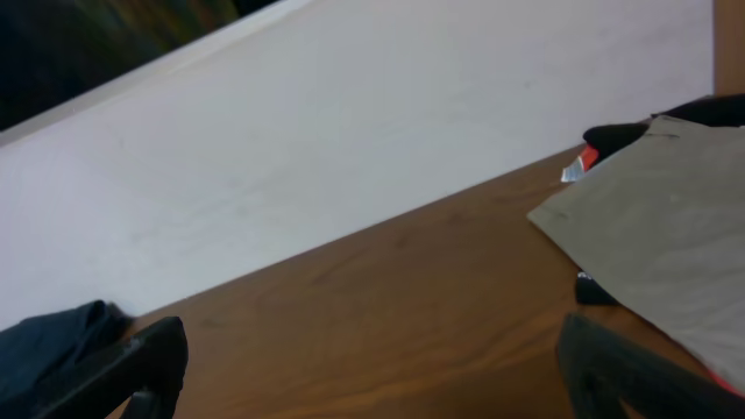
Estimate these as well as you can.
The Euclidean distance from the gripper fingertips to the pale tan cloth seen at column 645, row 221 is 40.6 cm.
